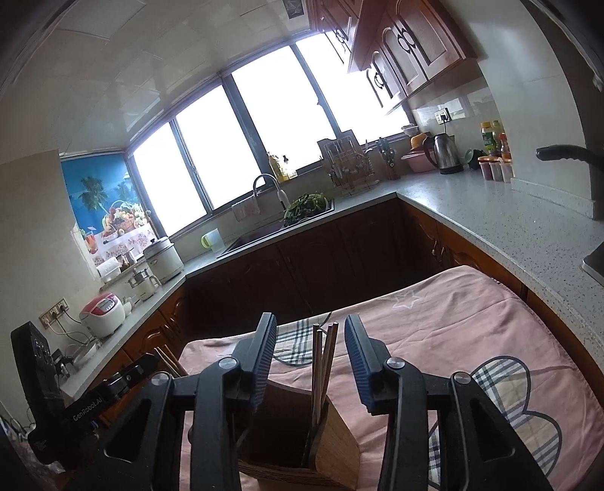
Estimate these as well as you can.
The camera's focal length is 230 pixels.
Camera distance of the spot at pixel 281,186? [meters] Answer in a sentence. The camera's distance to the spot at pixel 281,186 comes out to 1.68 m.
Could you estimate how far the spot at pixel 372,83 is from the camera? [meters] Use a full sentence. The estimated depth of the spot at pixel 372,83 from the camera is 1.28 m.
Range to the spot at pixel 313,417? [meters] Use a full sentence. The camera sees the spot at pixel 313,417 at a depth of 0.16 m.
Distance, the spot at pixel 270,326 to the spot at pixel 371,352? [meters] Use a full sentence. The distance of the spot at pixel 270,326 from the spot at pixel 371,352 is about 0.05 m.
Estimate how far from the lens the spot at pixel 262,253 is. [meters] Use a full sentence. The distance between the lens and the spot at pixel 262,253 is 1.32 m.
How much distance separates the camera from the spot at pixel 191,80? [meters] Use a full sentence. Along the camera's viewing axis, the spot at pixel 191,80 is 1.39 m out.
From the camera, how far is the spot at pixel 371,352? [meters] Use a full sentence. The estimated depth of the spot at pixel 371,352 from the camera is 0.09 m.
